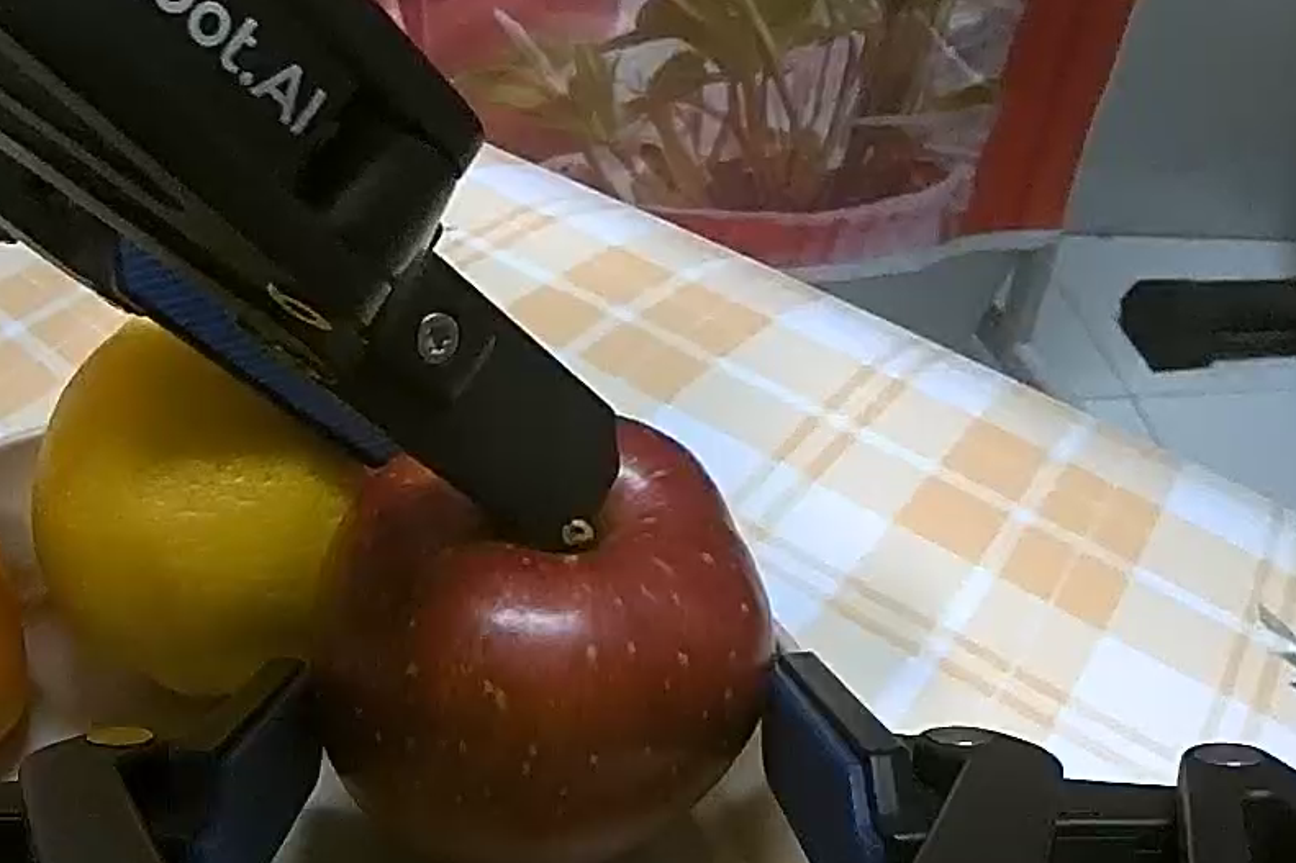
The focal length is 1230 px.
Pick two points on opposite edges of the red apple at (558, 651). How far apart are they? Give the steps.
Real size ~ 5.1 cm
Edge pixels: (316, 687), (768, 621)
Size in pixels = sqrt((768 - 316)**2 + (687 - 621)**2) = 457 px
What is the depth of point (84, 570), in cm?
16.7
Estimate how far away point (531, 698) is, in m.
0.120
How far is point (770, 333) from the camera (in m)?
0.289
